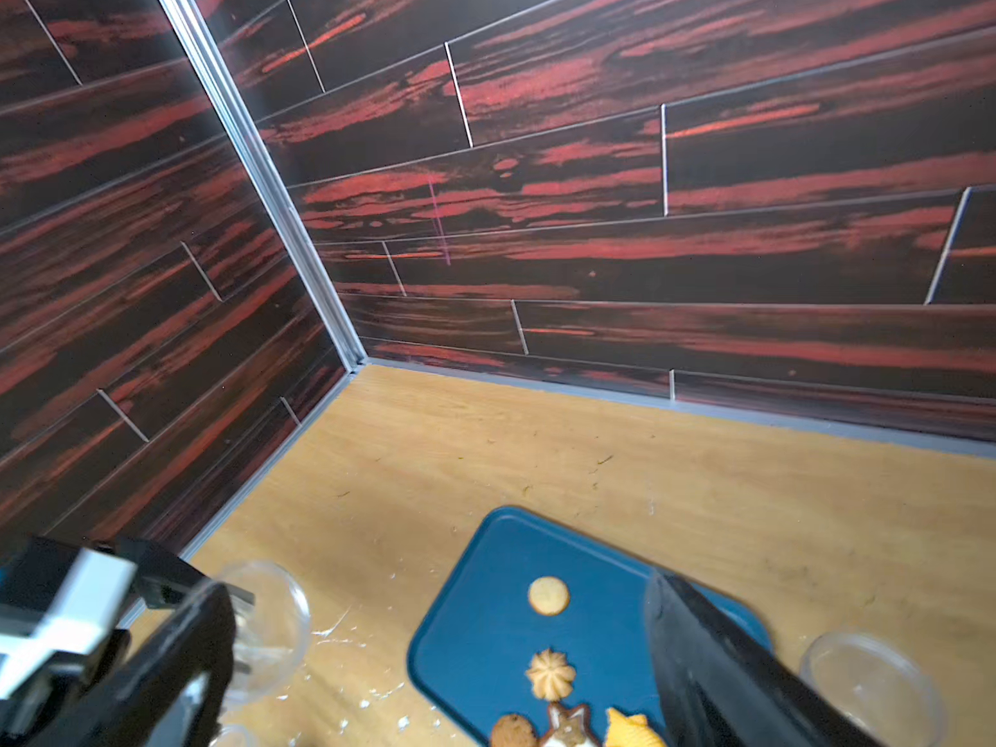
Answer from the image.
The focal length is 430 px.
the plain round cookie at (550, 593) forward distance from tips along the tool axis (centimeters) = 25.7
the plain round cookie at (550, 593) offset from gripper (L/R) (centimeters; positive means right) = +12.4
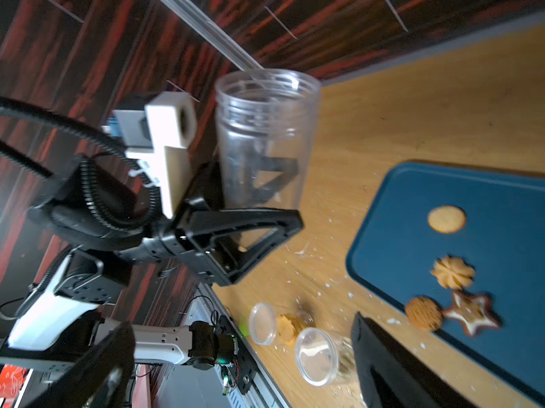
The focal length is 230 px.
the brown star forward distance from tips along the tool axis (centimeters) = 13.6
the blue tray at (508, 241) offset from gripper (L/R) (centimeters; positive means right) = +33.3
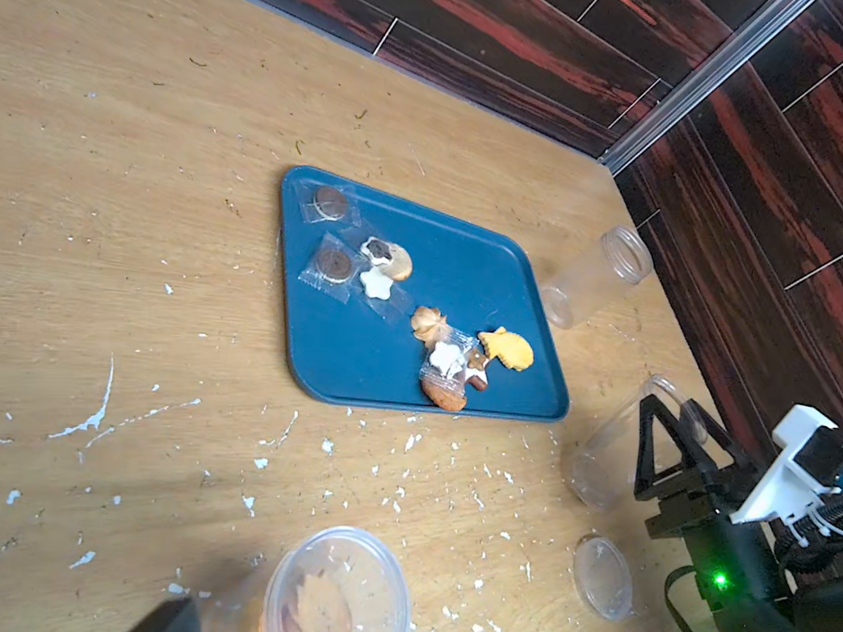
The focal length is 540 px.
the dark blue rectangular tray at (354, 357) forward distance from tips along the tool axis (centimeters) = 32.2
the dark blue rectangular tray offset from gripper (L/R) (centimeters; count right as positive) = -7.9
